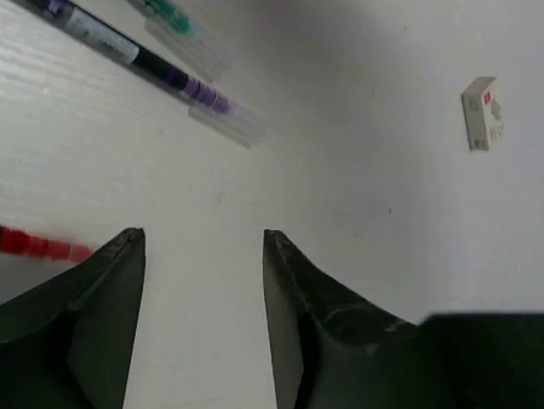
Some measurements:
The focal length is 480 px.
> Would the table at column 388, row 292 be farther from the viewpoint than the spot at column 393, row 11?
yes
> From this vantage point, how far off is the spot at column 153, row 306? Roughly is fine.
9 inches
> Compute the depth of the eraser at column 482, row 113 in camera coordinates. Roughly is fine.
16 inches
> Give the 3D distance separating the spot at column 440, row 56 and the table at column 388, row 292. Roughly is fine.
7 inches
